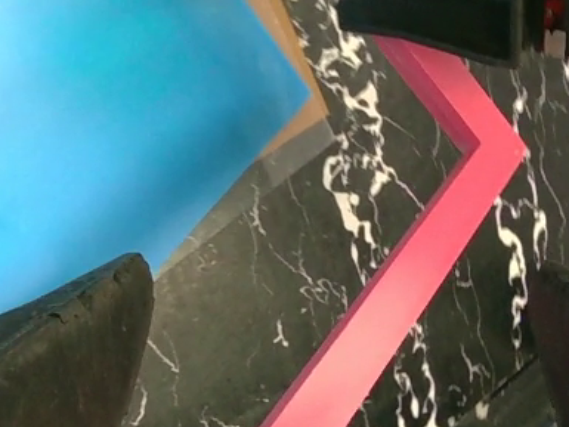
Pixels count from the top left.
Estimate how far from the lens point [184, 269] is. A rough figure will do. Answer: Around 13 inches.
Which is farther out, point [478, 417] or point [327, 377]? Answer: Point [478, 417].
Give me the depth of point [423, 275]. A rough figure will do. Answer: Around 9 inches.
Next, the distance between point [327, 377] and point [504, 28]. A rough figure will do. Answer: Around 5 inches.
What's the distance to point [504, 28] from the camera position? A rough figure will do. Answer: Around 8 inches.
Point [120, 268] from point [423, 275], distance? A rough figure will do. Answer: Around 5 inches.
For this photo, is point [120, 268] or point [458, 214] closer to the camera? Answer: Point [120, 268].
